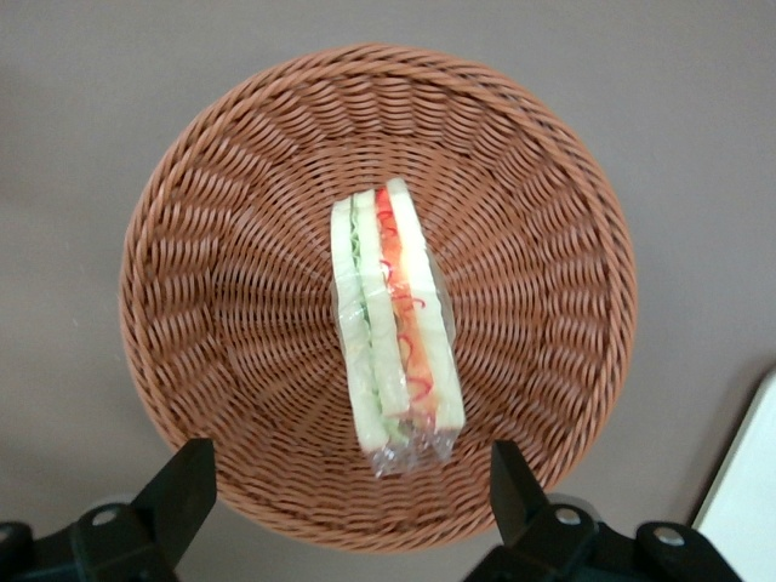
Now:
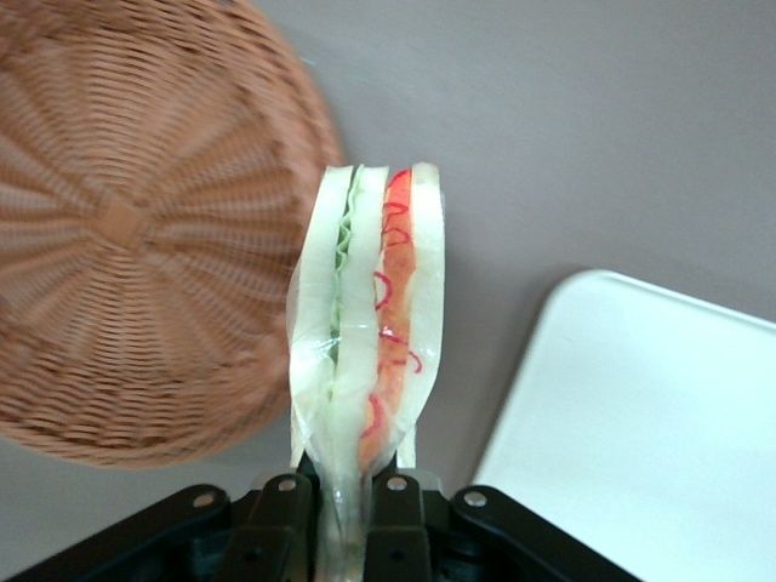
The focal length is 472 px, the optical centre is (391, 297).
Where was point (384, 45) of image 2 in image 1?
[625, 150]
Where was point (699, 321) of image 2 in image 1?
out of view
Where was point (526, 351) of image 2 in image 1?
[729, 426]
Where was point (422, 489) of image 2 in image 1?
on the gripper
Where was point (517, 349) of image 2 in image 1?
[720, 425]
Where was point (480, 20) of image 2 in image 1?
[712, 131]
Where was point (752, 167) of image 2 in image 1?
out of view
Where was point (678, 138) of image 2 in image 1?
out of view
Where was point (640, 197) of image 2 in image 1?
out of view
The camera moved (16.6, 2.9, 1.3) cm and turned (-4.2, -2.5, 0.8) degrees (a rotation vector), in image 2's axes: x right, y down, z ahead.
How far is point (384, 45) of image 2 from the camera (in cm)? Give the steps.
Same point in image 1: (625, 150)
Lens distortion: small
Without the rotation = (625, 150) rotated by (4.2, 2.5, -0.8) degrees = (656, 103)
Parallax in x = 656 − 384 = 272 px
Pixels from centre = 656 − 391 = 265 px
Depth = (focal length × move right − pixels from centre × move ahead) ÷ parallax = (472 × 16.6 − 265 × 1.3) ÷ 272 = (7835.2 − 344.5) ÷ 272 = 7490.7 ÷ 272 = 27.5 cm
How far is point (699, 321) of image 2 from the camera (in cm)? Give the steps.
Same point in image 1: out of view, so can't triangulate
Estimated depth ≈ 30.6 cm
